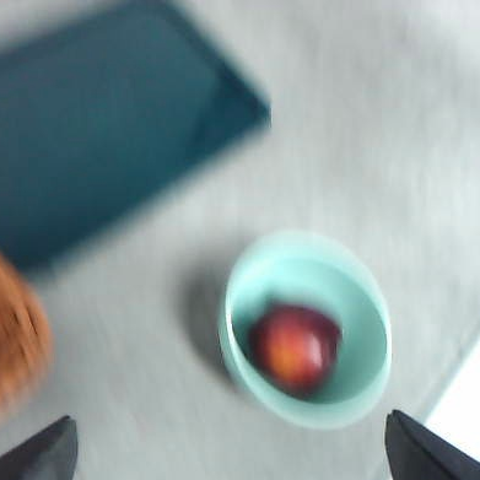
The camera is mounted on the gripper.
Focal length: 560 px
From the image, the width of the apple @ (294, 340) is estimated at 5.6 centimetres.
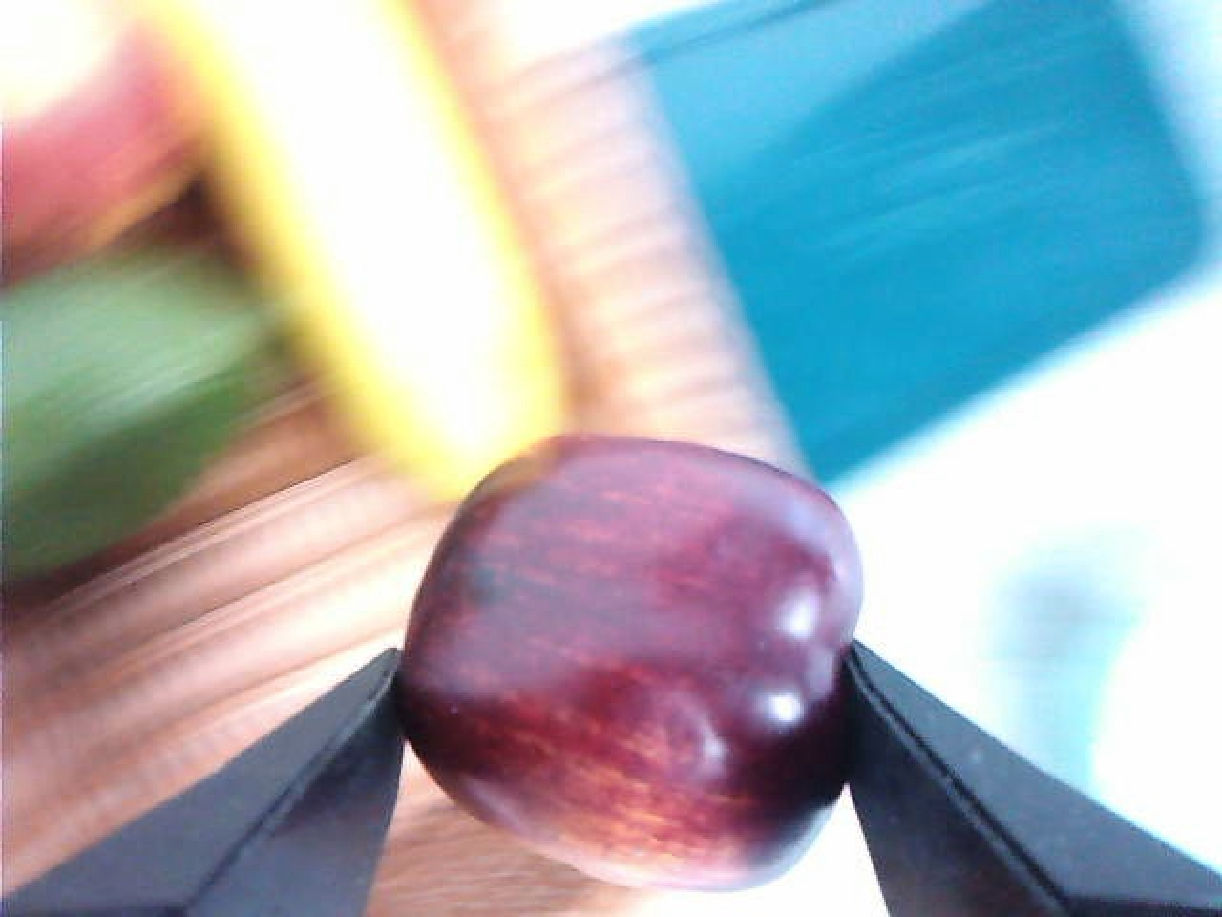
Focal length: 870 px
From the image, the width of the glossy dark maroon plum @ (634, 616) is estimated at 5.4 centimetres.
